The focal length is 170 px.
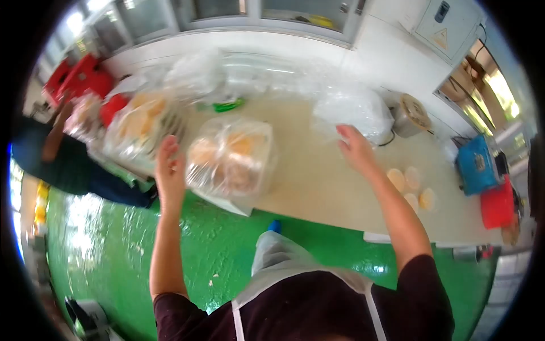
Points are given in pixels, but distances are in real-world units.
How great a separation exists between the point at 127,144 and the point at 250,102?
0.470 meters

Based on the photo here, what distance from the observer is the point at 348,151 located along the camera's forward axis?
35.7 cm

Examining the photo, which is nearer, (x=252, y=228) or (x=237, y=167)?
(x=237, y=167)

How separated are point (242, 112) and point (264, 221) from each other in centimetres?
92.9

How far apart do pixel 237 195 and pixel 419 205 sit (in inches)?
27.97

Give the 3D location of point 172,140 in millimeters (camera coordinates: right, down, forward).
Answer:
(-218, -78, 308)

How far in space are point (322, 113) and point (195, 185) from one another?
19.07 inches

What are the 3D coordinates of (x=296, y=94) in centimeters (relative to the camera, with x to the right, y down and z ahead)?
(7.0, -30.5, 58.8)

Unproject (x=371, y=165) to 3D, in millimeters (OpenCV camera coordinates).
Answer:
(198, -25, 325)

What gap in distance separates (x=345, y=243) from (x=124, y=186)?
212.2 cm

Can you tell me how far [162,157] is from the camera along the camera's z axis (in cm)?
27.0

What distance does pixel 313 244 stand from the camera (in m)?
1.176

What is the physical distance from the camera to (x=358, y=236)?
1222 mm

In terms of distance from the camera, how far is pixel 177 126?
550 mm

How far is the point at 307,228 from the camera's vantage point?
1.171 meters

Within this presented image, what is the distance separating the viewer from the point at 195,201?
1298 mm

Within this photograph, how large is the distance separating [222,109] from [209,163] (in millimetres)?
316

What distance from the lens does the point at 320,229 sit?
46.03 inches

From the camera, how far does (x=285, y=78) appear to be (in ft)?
1.868
